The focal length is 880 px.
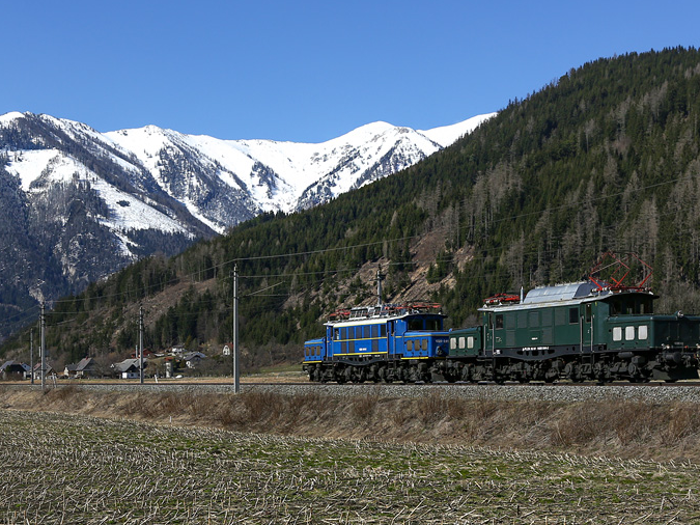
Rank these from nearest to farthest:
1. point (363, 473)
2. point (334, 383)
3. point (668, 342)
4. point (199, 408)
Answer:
1. point (363, 473)
2. point (668, 342)
3. point (199, 408)
4. point (334, 383)

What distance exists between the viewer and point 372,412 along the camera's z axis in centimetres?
3808

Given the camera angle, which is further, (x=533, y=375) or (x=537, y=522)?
(x=533, y=375)

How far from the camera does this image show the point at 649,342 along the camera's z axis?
3914 centimetres

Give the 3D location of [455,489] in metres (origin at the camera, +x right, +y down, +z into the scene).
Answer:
(2.41, 5.17, 19.95)

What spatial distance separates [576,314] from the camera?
42.9m

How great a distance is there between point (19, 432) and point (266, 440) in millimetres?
13675

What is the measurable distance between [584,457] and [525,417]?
5.72 m

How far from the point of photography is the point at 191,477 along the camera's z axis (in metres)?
22.8

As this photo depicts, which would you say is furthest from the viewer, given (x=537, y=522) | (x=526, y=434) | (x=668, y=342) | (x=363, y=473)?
(x=668, y=342)

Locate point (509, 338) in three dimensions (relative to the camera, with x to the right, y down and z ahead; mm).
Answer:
(8458, 4055, 46759)

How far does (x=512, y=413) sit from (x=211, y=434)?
44.6 ft

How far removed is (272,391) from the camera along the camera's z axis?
47253 millimetres

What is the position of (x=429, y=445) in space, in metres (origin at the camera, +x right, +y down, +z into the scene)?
(2.82, 6.48, 30.98)

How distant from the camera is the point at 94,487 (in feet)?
69.2

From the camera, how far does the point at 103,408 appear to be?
57.2 metres

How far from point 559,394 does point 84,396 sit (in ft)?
130

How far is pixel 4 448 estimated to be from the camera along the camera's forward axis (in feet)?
106

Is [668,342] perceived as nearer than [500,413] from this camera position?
No

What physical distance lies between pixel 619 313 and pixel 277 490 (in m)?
25.5

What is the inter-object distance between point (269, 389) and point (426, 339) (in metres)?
9.98

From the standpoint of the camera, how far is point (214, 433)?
38.8 m
